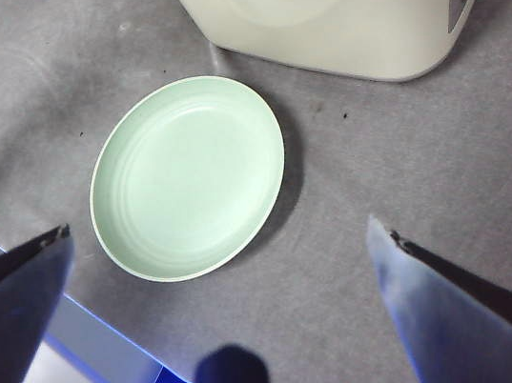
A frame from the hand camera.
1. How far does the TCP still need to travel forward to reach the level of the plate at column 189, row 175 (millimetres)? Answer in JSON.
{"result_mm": 259}
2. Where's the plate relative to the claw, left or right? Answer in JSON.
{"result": "left"}
